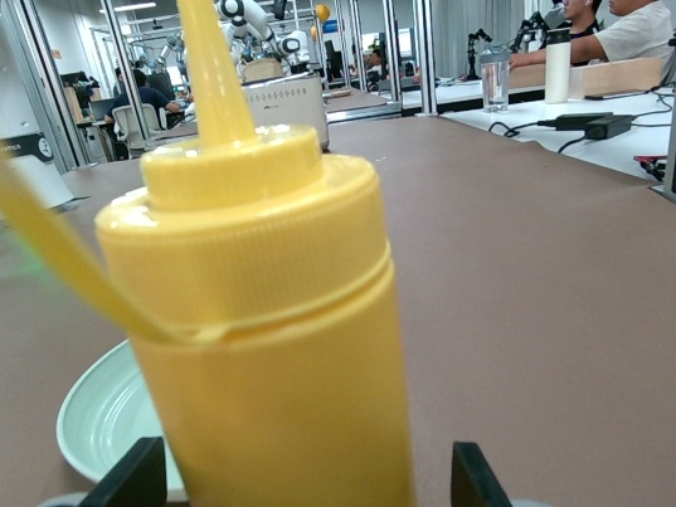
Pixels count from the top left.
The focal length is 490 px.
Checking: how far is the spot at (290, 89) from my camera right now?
roughly 112.0 cm
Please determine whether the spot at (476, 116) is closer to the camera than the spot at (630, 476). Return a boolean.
false
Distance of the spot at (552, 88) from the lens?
roughly 158.7 cm
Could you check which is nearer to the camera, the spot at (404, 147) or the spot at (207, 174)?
the spot at (207, 174)
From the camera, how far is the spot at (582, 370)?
roughly 28.6 cm
